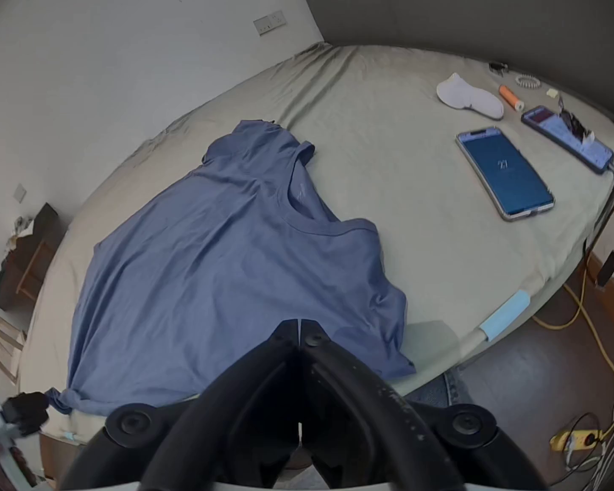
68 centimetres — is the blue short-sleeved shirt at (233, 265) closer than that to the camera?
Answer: Yes.
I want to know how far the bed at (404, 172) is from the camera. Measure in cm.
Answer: 28.0 centimetres.
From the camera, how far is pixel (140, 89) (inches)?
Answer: 37.2 inches.
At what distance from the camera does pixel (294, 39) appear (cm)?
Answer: 103.3 centimetres.
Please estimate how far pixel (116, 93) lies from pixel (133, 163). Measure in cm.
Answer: 48.2 centimetres.
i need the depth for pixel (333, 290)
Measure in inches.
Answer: 8.7 inches.
